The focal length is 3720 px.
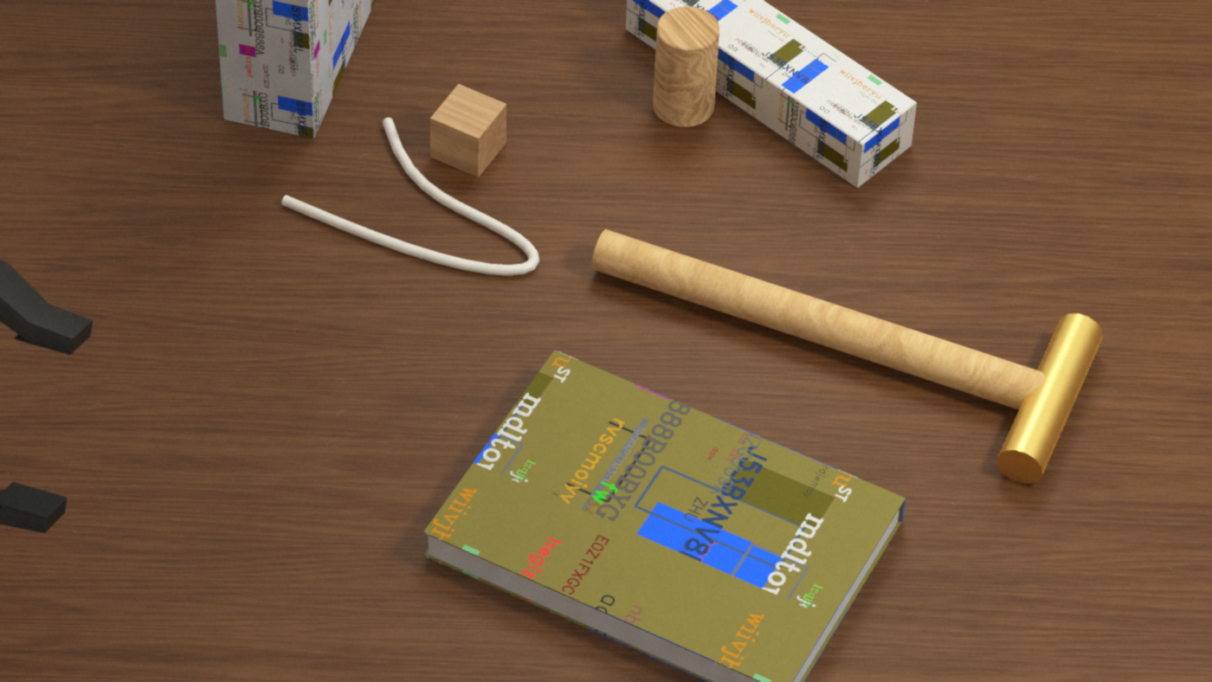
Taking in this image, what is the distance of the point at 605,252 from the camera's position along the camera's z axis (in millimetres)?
2153

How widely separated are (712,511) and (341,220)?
1.017 ft

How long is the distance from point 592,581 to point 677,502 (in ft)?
0.235

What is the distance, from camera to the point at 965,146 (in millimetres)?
2247

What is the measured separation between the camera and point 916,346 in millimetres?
2110

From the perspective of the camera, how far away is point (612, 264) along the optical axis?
7.065 ft

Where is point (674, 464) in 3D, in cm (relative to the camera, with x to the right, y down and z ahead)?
(3.8, 6.8, 205.3)

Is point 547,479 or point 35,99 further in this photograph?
point 35,99

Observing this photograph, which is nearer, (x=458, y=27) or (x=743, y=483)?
(x=743, y=483)

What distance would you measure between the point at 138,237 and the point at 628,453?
335 mm

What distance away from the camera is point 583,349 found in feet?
7.001

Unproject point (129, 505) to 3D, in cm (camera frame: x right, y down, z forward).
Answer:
(-26.3, 9.0, 205.1)

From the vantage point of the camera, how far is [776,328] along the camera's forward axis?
2.136 m

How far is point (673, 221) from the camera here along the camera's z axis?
2201mm

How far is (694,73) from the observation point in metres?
2.217

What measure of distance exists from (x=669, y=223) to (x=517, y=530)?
264mm

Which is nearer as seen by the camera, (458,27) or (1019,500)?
(1019,500)
